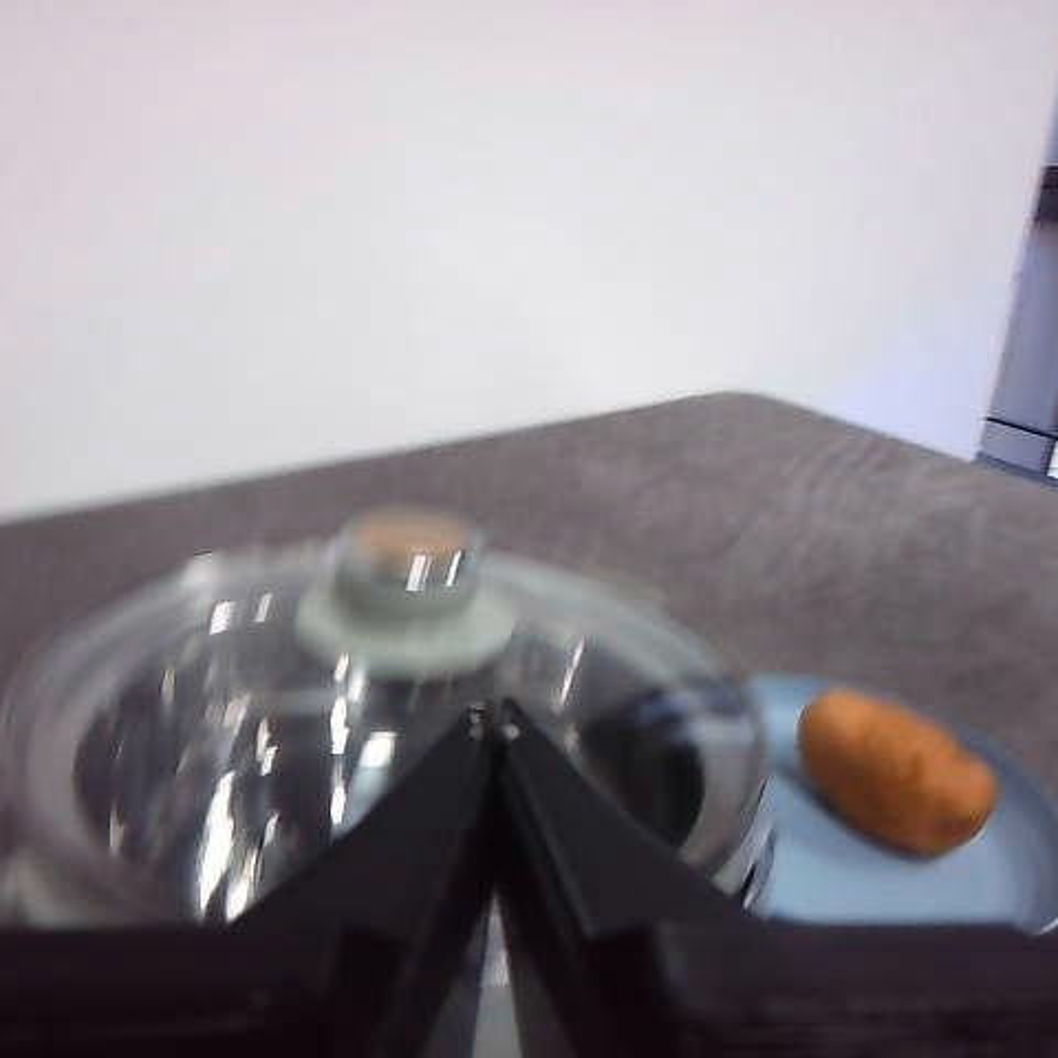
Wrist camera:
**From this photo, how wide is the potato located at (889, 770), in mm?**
62 mm

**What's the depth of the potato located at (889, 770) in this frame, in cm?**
46.8 cm

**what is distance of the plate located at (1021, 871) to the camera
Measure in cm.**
46.8 cm

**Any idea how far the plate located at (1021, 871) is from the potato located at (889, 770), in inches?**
3.0 in

